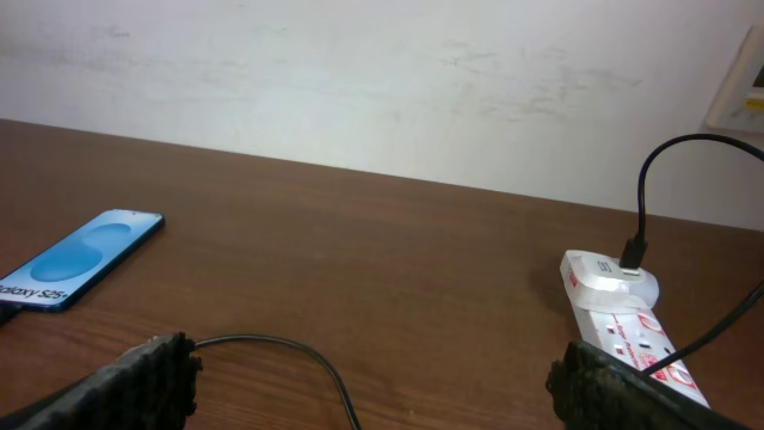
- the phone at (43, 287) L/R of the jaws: left
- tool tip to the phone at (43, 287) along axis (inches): 8.0
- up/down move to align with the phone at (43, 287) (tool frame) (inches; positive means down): 5.0
